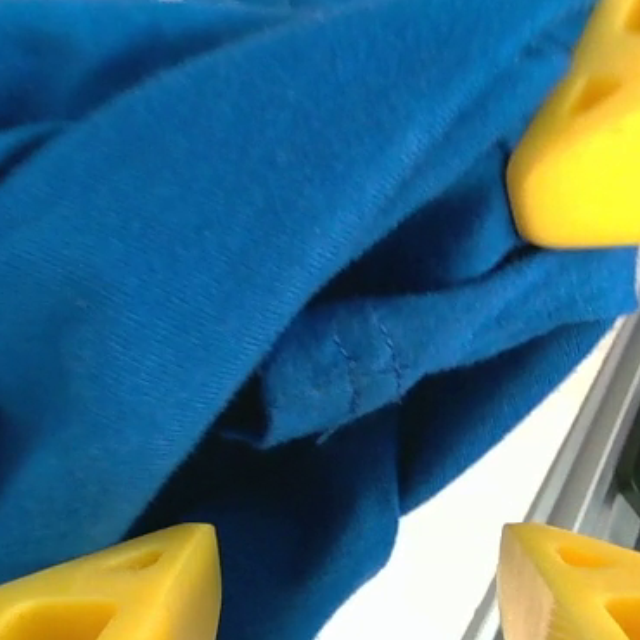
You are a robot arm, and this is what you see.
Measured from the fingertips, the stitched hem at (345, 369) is three centimetres away.
